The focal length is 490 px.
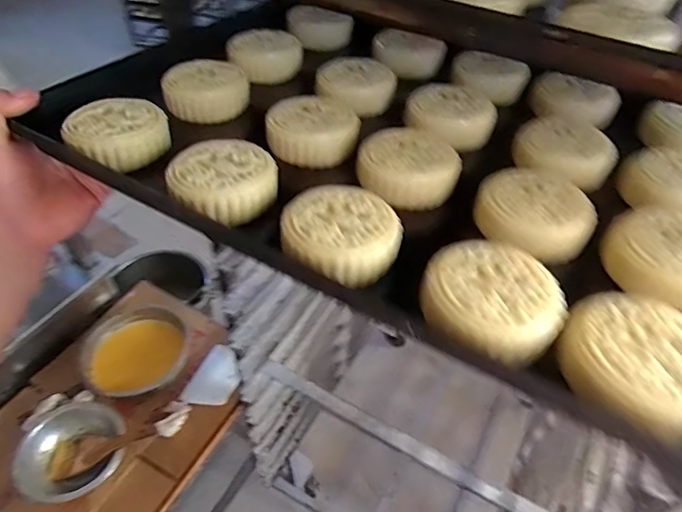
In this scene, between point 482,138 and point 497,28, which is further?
point 482,138

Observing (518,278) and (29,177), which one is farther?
(29,177)

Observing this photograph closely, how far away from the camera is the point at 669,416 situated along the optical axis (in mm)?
215

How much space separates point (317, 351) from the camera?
1.253 meters

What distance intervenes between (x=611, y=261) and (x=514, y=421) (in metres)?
1.443

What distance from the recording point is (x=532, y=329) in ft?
0.797

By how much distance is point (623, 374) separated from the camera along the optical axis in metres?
0.227

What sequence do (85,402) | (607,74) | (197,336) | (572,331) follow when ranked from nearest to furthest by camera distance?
(572,331), (607,74), (85,402), (197,336)

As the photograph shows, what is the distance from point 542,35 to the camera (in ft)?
0.969

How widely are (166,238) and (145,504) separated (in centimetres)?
155.2

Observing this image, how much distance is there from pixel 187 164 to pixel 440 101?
0.213 meters

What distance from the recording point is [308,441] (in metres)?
1.408

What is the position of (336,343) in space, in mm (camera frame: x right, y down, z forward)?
(-12, 242, 1350)

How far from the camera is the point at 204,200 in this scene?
0.996 ft

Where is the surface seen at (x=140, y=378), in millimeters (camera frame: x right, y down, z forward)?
(-450, 273, 1098)

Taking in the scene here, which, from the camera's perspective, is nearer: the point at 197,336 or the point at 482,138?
the point at 482,138

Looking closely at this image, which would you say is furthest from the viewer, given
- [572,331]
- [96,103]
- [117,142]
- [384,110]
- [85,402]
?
[85,402]

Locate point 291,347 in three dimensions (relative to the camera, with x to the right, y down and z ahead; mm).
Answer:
(-109, 199, 1072)

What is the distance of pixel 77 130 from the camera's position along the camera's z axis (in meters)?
0.349

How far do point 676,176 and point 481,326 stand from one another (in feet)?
0.723

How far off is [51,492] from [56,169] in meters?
0.776

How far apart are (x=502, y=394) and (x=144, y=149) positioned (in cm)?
158.6

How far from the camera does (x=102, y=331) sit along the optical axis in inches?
43.13
